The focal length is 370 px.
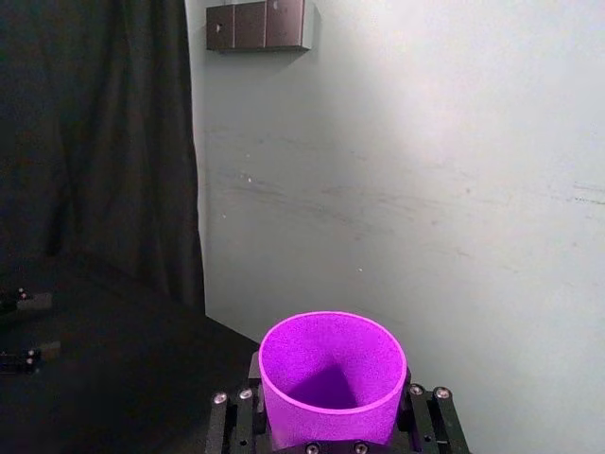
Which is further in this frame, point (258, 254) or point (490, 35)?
point (258, 254)

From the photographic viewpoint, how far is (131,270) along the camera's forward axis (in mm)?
965

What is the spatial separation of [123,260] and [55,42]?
50.6 centimetres

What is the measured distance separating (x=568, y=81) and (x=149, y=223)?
91.0 centimetres

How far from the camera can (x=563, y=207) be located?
0.565 metres

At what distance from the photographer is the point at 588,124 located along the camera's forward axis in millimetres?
527

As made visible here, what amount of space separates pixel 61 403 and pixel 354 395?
0.454 meters

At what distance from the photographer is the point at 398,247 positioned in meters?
0.732

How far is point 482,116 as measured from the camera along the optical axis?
601 mm

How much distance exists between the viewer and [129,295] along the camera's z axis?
0.694 m

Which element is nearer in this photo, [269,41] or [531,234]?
[531,234]

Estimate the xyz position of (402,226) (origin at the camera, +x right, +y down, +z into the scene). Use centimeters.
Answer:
(19.4, -0.2, 71.8)

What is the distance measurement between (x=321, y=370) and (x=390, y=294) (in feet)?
2.073

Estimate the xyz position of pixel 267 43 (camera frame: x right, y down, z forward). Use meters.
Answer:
(-0.071, -0.374, 0.754)

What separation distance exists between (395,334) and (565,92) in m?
0.522

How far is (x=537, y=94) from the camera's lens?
0.553 metres

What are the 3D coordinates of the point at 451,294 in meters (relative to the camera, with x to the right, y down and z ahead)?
(0.280, 0.126, 0.694)

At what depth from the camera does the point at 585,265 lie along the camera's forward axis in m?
0.566

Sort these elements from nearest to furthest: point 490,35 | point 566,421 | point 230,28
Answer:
1. point 490,35
2. point 566,421
3. point 230,28

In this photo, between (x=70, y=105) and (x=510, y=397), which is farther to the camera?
(x=70, y=105)

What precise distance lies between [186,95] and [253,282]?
498 millimetres

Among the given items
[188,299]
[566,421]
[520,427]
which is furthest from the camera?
[188,299]

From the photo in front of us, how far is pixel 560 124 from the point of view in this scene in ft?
1.790
